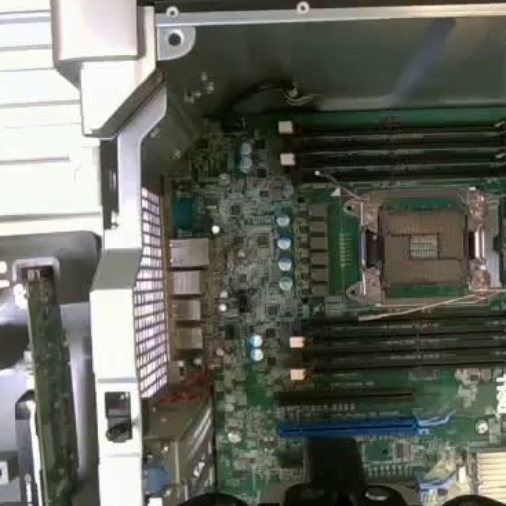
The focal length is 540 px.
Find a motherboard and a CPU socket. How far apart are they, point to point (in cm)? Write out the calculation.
Motherboard: at (408, 281), depth ≈ 35.7 cm
CPU socket: at (426, 239), depth ≈ 35.8 cm
Offset across the image ≈ 3.1 cm
Depth offset = 35.8 − 35.7 = 0.1 cm
Distance = √(offset across the image² + depth offset²) = √(3.1² + 0.1²) = 3.1 cm
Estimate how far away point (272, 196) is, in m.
0.359
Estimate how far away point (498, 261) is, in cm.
34.8
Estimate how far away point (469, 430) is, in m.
0.361
